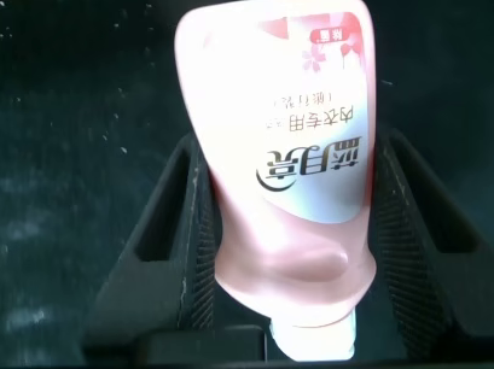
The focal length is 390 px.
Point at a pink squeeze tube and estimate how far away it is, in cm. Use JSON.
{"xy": [275, 53], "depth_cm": 9.4}
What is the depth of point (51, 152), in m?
0.127
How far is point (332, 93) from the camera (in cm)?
9.8
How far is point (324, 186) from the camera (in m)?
0.106
